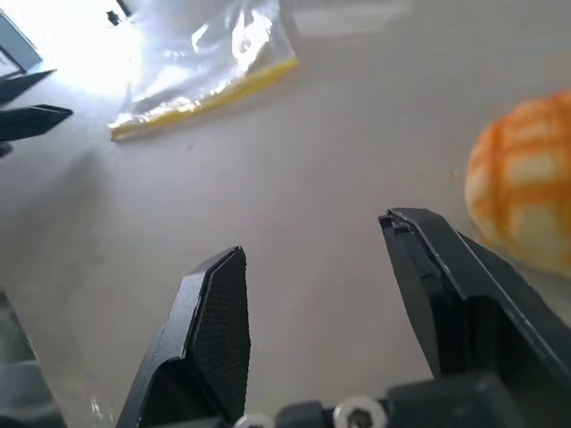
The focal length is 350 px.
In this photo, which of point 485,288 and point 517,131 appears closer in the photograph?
point 485,288

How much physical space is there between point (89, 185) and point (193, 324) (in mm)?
276

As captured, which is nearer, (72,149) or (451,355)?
(451,355)

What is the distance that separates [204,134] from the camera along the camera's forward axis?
11.09 inches

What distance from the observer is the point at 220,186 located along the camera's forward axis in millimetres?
228

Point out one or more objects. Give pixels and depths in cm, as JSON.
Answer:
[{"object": "orange snack", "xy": [525, 201], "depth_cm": 12.3}]

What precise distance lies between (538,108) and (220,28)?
1.198ft

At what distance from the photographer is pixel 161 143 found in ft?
0.98

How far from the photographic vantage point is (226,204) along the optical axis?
214 mm

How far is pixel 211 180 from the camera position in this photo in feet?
0.78

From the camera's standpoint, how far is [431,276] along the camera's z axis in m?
0.07

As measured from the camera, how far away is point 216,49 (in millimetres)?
378

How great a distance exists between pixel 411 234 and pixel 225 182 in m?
0.17

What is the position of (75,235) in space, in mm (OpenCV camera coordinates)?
(-151, 17, 253)

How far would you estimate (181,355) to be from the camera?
6.2 cm

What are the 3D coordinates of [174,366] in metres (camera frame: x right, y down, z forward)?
(-0.019, 0.027, 0.062)

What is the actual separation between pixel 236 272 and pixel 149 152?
0.23 m

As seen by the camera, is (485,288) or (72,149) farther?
(72,149)
